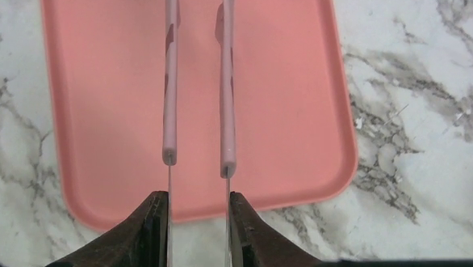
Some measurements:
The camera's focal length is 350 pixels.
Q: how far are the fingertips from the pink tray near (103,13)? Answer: 0.194 m
